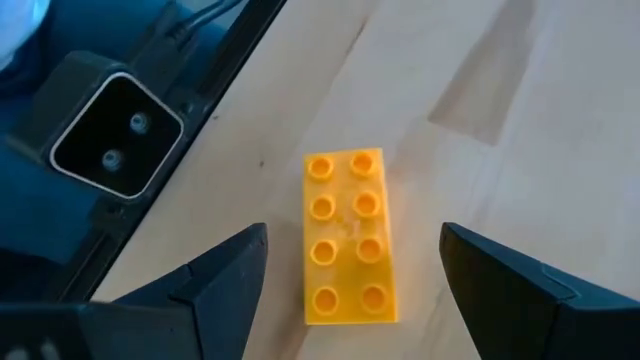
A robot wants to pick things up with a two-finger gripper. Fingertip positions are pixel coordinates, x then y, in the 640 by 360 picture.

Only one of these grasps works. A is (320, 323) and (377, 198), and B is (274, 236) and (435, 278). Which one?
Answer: B

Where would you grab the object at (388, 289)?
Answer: [[285, 240], [416, 234]]

